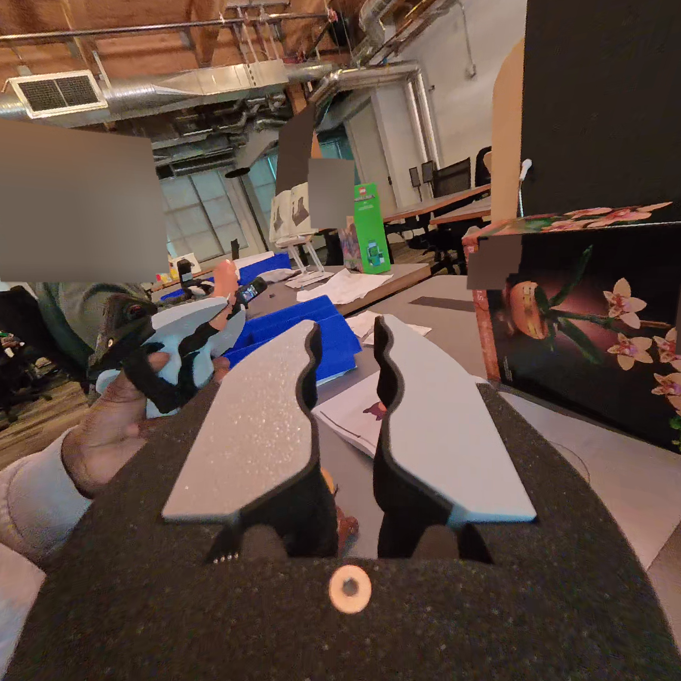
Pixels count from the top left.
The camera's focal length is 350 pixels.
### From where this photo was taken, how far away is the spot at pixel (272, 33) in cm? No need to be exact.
About 476 cm.

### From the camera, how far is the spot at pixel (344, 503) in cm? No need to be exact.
About 34 cm.

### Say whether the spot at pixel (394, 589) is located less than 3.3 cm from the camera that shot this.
No.

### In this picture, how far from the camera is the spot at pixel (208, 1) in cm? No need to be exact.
About 371 cm.

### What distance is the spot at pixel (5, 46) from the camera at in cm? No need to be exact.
About 365 cm.

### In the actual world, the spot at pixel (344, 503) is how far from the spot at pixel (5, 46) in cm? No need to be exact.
About 558 cm.

